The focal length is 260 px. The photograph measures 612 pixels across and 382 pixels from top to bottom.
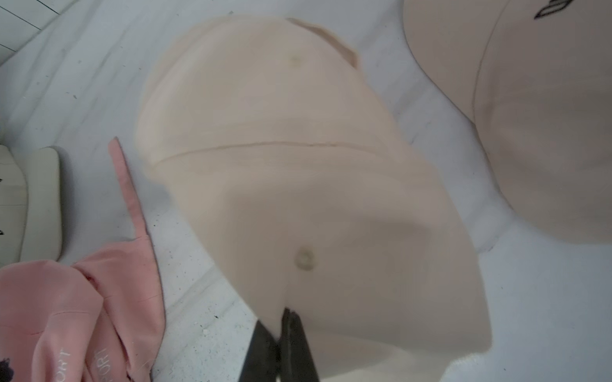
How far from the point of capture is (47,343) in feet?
0.717

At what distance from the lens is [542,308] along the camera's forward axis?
0.722 ft

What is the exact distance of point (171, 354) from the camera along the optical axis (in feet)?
0.953

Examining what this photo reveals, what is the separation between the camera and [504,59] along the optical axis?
0.213 m

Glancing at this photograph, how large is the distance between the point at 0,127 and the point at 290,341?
634 mm

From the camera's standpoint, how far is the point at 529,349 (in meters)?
0.220

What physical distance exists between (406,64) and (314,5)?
0.121 meters

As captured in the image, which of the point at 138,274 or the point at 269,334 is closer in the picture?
the point at 269,334

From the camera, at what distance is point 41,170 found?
14.28 inches

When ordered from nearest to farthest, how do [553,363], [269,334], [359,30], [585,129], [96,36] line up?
[269,334] → [585,129] → [553,363] → [359,30] → [96,36]

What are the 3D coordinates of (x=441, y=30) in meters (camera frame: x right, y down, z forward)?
(0.125, -0.140, 0.254)

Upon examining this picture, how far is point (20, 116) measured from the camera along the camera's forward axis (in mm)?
404

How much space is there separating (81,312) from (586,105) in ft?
1.385

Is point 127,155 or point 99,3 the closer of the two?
point 127,155

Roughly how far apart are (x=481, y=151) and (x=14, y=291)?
0.460m

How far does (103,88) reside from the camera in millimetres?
360

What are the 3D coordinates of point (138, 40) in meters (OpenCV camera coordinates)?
(-0.247, -0.206, 0.353)

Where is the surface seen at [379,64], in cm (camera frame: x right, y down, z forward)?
(7.1, -11.8, 26.6)

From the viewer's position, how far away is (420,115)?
25.3 centimetres

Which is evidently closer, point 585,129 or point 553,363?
point 585,129

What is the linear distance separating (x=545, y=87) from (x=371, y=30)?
153mm

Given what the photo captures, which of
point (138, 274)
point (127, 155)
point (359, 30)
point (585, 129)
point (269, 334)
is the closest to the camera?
point (269, 334)

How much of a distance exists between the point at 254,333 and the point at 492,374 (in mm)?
228
